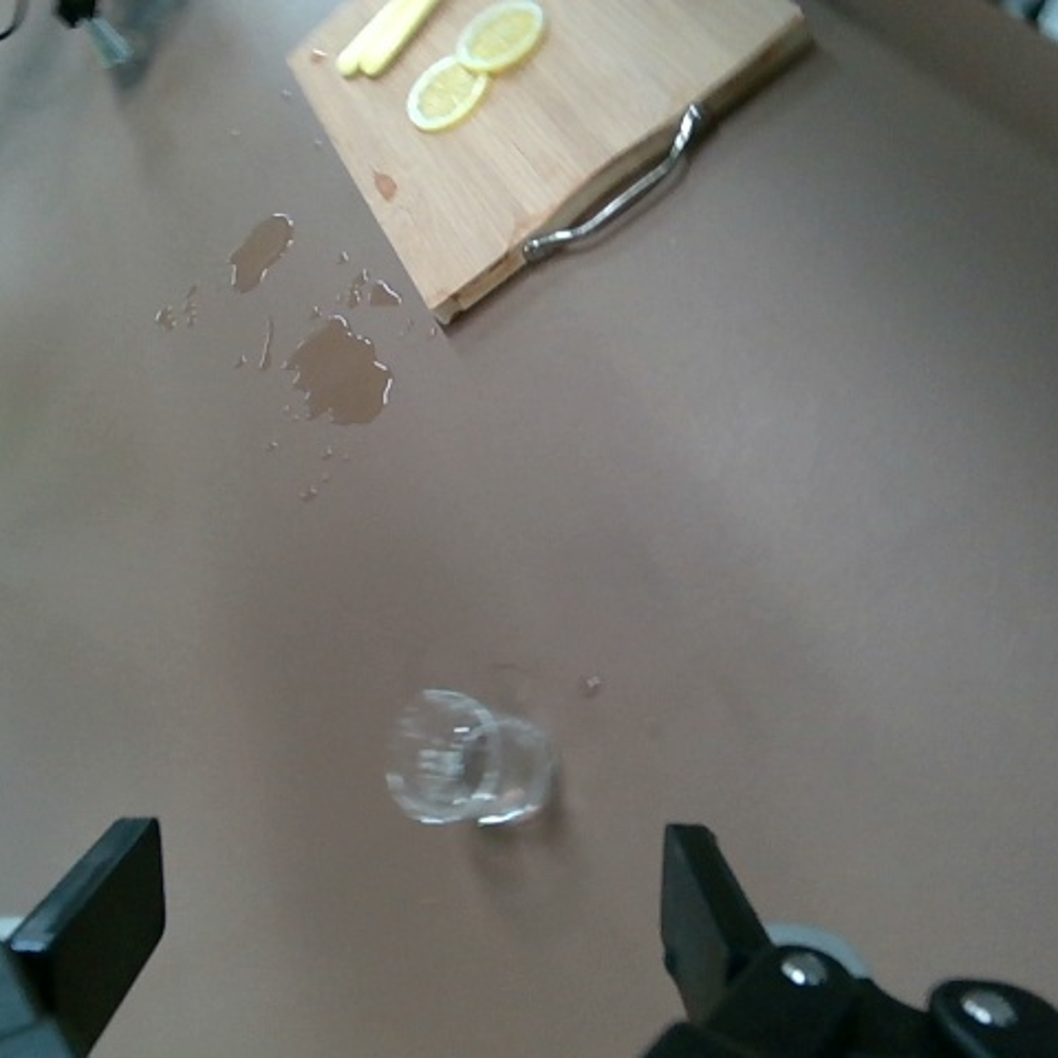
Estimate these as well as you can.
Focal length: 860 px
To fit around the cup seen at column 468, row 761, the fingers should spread 5 cm.
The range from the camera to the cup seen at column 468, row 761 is 38 cm.
